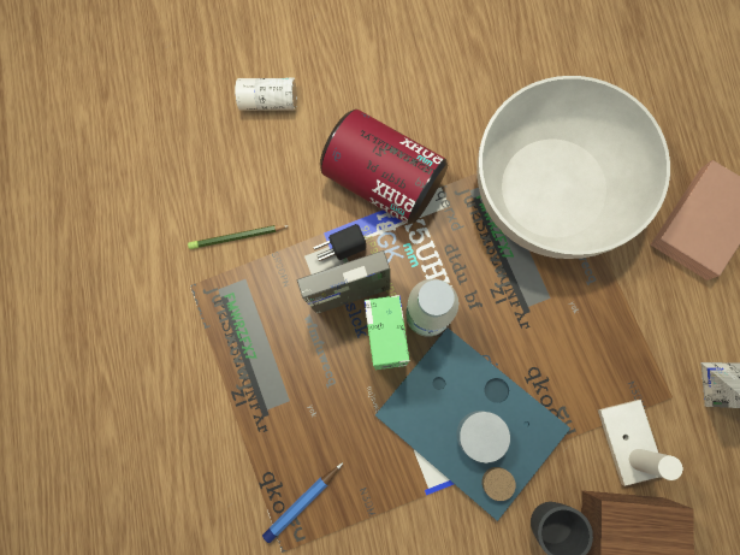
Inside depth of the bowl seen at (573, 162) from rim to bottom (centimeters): 7.0
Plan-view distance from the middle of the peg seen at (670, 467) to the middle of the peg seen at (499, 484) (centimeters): 13.7
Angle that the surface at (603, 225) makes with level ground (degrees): 46
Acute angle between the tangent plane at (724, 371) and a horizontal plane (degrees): 64
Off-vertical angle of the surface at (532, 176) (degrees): 90
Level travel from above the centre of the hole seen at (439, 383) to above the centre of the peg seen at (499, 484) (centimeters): 10.8
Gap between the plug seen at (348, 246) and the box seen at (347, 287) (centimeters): 2.7
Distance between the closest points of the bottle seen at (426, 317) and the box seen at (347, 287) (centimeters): 2.4
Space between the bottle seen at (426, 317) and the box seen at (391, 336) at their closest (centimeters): 0.7
